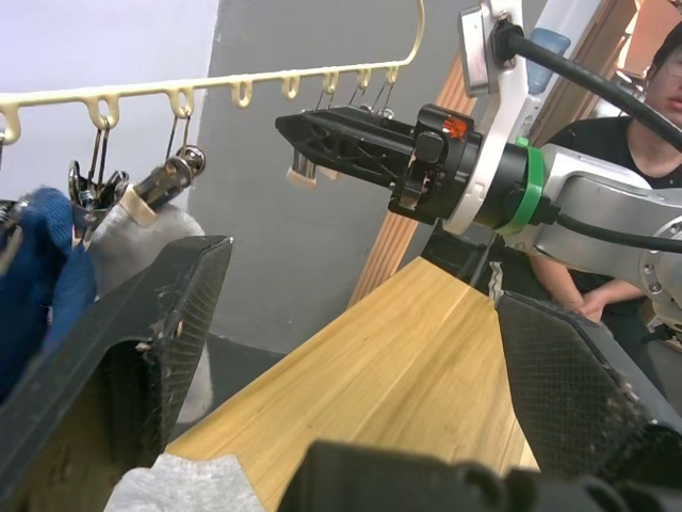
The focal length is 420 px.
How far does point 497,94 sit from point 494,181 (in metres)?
0.043

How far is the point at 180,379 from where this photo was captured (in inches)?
2.79

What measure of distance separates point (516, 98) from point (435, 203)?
0.064 metres

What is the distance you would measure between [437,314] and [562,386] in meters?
0.525

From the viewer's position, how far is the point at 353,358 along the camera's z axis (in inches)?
18.68

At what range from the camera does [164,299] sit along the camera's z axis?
67 millimetres

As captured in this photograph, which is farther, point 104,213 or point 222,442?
point 222,442

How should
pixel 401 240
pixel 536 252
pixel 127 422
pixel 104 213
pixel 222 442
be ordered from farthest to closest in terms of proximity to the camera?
pixel 401 240 → pixel 222 442 → pixel 536 252 → pixel 104 213 → pixel 127 422

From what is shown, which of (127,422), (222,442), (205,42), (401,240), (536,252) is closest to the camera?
(127,422)

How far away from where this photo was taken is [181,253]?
0.080m

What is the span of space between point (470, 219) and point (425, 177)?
0.034 metres

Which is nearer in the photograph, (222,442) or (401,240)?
(222,442)

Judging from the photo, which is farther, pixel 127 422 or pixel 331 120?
pixel 331 120

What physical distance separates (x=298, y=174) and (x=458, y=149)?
0.090 meters

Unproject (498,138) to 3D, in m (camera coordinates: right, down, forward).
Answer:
(0.080, -0.060, 0.208)

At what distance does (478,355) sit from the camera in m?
0.516

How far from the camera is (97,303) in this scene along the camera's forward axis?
0.066m

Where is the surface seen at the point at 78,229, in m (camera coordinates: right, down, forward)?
(-0.110, -0.012, 0.174)

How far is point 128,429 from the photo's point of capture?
0.215ft

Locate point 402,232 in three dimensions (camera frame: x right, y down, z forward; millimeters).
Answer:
(91, -36, 594)

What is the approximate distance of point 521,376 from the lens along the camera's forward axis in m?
0.090

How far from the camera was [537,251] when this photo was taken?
0.243 m
